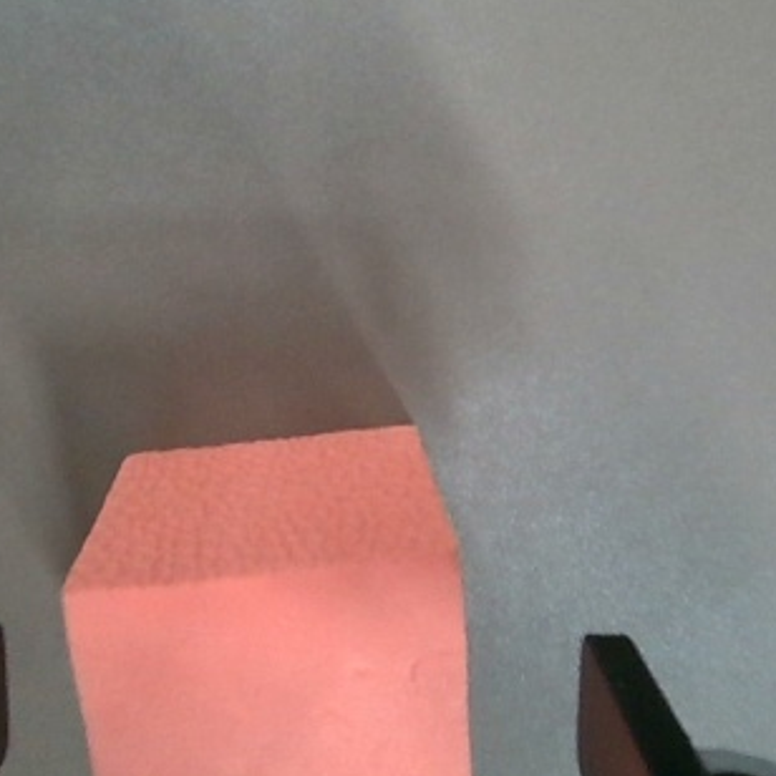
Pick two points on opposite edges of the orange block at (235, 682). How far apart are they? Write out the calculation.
Real size ≈ 5.9 cm
Edge pixels: (81, 700), (467, 657)
Size in pixels = sqrt((467 - 81)^2 + (700 - 657)^2) = 388 px
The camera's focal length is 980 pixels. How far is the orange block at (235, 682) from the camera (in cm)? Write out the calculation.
Depth = focal length * real size / size in pixels = 980 * 5.9 / 388 = 14.9 cm
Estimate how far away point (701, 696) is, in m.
0.22
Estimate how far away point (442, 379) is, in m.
0.20
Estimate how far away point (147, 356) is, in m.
0.20
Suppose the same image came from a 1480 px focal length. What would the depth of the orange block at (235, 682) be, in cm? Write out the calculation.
Depth = focal length * real size / size in pixels = 1480 * 5.9 / 388 = 22.5 cm
